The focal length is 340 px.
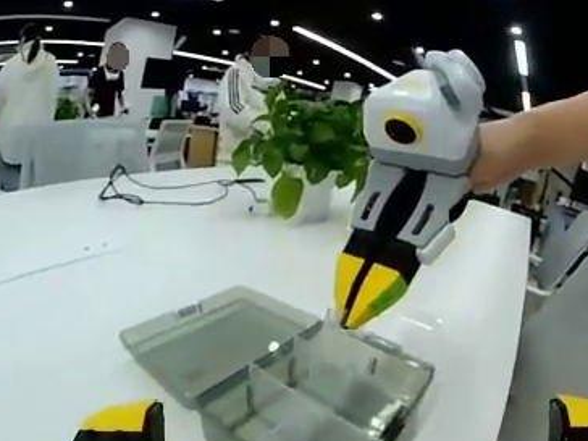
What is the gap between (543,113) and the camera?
9.23 inches

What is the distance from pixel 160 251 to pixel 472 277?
1.855 feet

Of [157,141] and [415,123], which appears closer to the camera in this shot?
[415,123]

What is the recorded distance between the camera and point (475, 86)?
0.591ft

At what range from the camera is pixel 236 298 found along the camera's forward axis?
1.208ft

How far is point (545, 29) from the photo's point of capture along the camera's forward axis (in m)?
2.808

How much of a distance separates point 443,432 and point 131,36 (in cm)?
584.8

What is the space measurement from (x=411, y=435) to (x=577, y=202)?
3.544 metres

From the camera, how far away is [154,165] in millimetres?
2727

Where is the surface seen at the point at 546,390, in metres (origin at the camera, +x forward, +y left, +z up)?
(0.234, -0.244, -0.165)

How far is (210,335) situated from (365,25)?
507.1cm

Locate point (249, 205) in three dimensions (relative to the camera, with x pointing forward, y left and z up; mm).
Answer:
(854, 112, 37)

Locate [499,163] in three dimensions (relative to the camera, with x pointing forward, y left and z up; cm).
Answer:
(23.8, -16.5, 5.0)

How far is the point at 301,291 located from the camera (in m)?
0.455

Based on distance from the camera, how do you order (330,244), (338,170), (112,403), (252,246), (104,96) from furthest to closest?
(104,96) > (338,170) > (330,244) > (252,246) > (112,403)

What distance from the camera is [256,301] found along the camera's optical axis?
1.202 ft

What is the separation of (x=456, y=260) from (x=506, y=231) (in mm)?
552

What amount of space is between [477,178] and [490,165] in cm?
1.7

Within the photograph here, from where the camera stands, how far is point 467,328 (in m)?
0.396

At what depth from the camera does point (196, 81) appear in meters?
5.178

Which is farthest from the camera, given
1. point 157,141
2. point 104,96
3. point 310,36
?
point 310,36

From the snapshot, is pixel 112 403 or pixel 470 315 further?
pixel 470 315

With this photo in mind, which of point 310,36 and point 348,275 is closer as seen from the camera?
point 348,275
